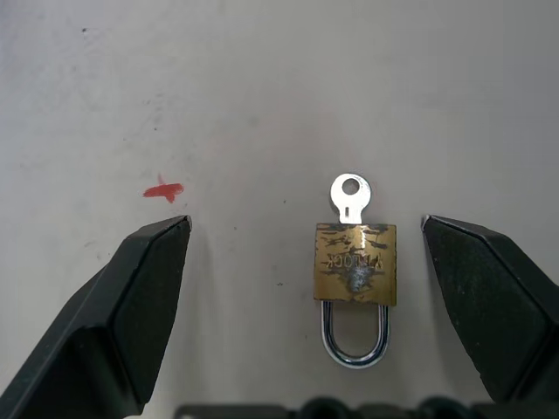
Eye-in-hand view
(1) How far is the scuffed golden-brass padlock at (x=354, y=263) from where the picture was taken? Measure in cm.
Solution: 9.2 cm
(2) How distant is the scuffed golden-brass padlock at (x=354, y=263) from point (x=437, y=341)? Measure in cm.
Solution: 3.0 cm
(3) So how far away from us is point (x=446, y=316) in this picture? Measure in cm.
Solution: 9.1 cm
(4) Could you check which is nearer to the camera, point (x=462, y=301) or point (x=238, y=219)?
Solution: Point (x=462, y=301)
